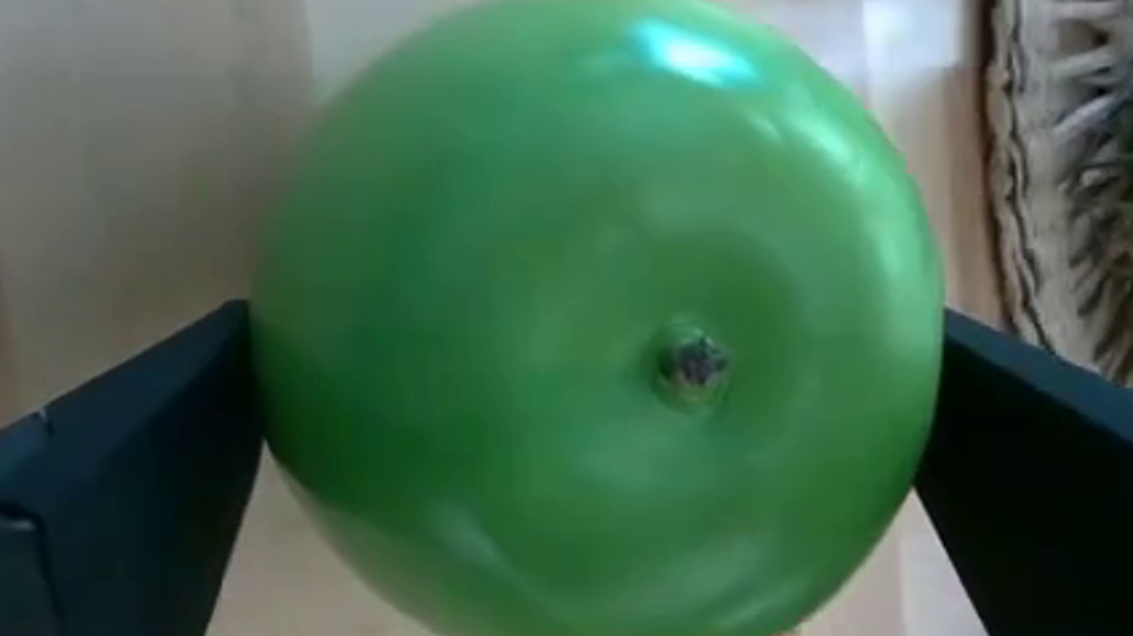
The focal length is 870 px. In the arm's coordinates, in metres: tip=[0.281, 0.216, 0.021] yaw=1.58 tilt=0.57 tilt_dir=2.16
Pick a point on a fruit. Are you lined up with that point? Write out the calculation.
Fruit: pixel (602, 276)
Spot straight below the gripper: (601, 354)
Gap right in the image ~ -0.020 m
Gap up in the image ~ 0.014 m
Image right, in the arm's axes = (cos(yaw), sin(yaw)) = (cos(1.58), sin(1.58)) = (-0.009, 1.000)
Image up, in the arm's axes = (-sin(yaw), cos(yaw)) = (-1.000, -0.009)
Move = gap right * image right + gap up * image up = -0.020 * (-0.009, 1.000) + 0.014 * (-1.000, -0.009) = (-0.014, -0.020) m
New position = tip + move = (0.281, 0.216) + (-0.014, -0.020) = (0.267, 0.196) m
Distance to move = sqrt((-0.014)**2 + (-0.020)**2) = 0.024 m
Lined up (within 0.02 m)? 0.024 >= 0.02, so no
